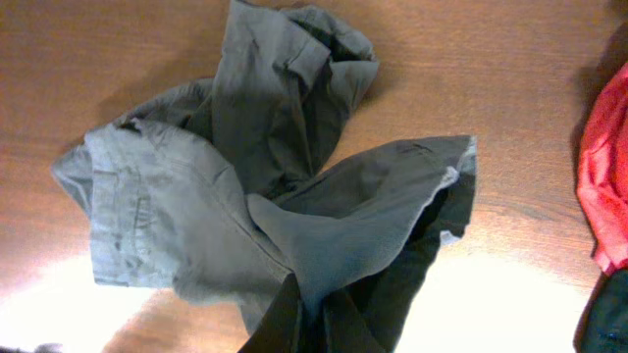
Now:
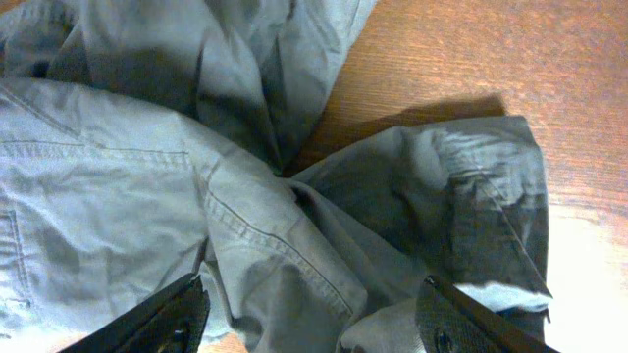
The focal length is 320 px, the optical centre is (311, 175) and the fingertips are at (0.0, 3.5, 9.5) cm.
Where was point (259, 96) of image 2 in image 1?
[303, 134]
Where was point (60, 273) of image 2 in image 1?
[167, 234]
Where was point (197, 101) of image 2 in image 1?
[268, 136]
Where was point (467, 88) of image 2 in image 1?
[420, 134]
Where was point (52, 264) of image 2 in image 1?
[164, 228]
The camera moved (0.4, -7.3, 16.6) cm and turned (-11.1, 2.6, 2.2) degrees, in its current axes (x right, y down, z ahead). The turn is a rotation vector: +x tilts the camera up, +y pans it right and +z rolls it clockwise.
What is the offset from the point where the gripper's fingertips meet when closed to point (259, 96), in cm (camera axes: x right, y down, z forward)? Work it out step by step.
Same point in image 1: (303, 134)
Lens distortion: small
Without the rotation = (303, 134) rotated by (11.1, -2.6, -2.2) degrees = (285, 69)
Parallax in y = 69 - 96 = -27 px
Pixels from centre = 69 - 175 = -106 px
Depth = (focal length * move down - pixels from centre * move ahead) / parallax = (320 * (-7.3) - (-106) * 16.6) / (-27) = (-2336 - (-1759.6)) / (-27) = -576.4 / (-27) = 21.3 cm
Right of the camera = (x - centre x) * depth / focal length = (259 - 311) * 21.3 / 320 = -3.5 cm
Down from the camera = (y - centre y) * depth / focal length = (96 - 175) * 21.3 / 320 = -5.3 cm
From the fingertips = (right, down, depth) - fingertips = (-3.5, -5.3, 21.3) - (0.0, 3.5, 9.5) = (-3.5, -8.8, 11.8) cm
Between the fingers? no
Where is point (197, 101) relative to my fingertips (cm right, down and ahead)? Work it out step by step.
Same point in image 1: (268, 136)
Lens distortion: small
Without the rotation = (268, 136) rotated by (11.1, -2.6, -2.2) degrees = (248, 72)
Parallax in x = 248 - 197 = 51 px
Pixels from centre = 248 - 311 = -63 px
Depth = (focal length * move right - pixels from centre * move ahead) / parallax = (320 * 0.4 - (-63) * 16.6) / 51 = (128 - (-1045.8)) / 51 = 1173.8 / 51 = 23.0 cm
Right of the camera = (x - centre x) * depth / focal length = (197 - 311) * 23.0 / 320 = -8.2 cm
Down from the camera = (y - centre y) * depth / focal length = (101 - 175) * 23.0 / 320 = -5.3 cm
From the fingertips = (right, down, depth) - fingertips = (-8.2, -5.3, 23.0) - (0.0, 3.5, 9.5) = (-8.2, -8.8, 13.5) cm
Between the fingers? no
